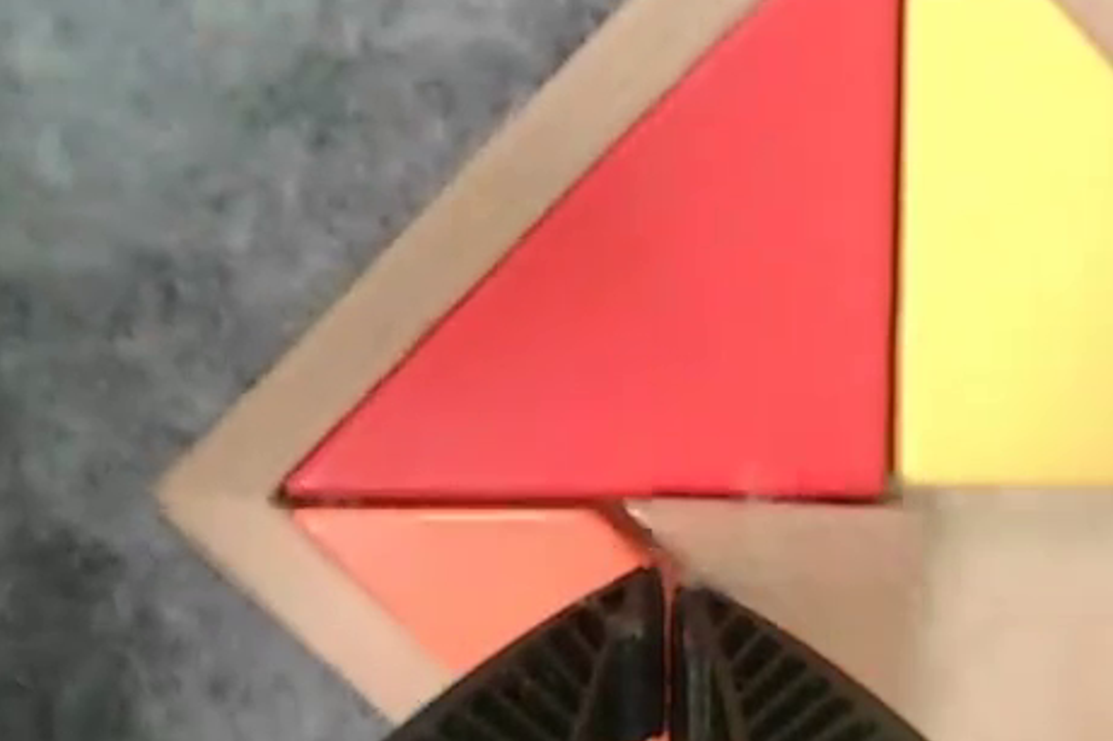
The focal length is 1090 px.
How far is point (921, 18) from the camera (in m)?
0.12
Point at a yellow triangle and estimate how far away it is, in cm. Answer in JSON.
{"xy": [1106, 329], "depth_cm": 12.6}
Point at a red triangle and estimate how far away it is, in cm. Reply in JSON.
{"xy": [684, 334], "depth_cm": 12.4}
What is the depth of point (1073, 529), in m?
0.13
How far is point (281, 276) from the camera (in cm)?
12.8
